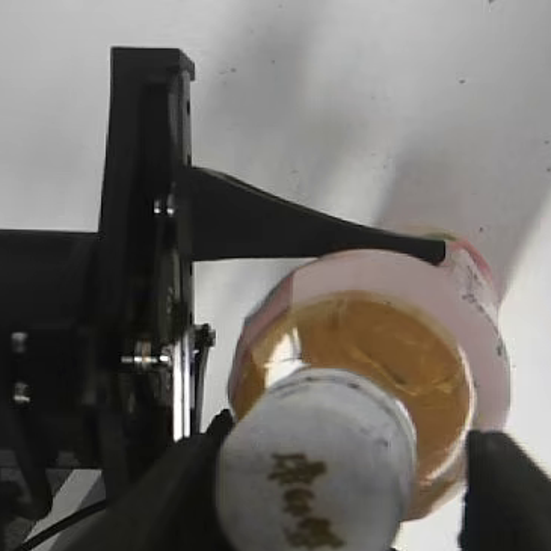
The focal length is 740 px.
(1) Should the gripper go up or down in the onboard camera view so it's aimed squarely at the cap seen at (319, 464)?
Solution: up
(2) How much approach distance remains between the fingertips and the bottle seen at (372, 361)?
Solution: about 2.9 cm
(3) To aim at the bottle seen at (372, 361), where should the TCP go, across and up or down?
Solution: 0.6 cm right, then 0.9 cm up
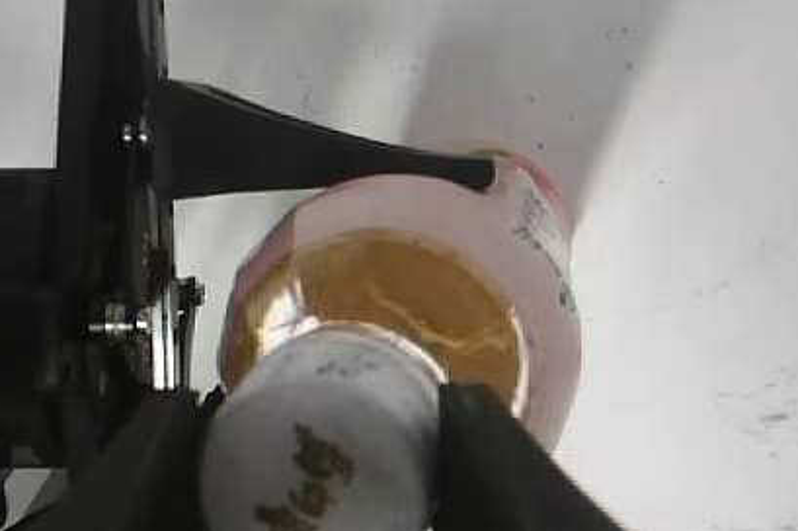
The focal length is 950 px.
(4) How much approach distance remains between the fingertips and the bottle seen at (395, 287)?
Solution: about 3.4 cm
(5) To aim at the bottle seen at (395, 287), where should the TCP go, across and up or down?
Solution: 1.2 cm right, then 0.7 cm up
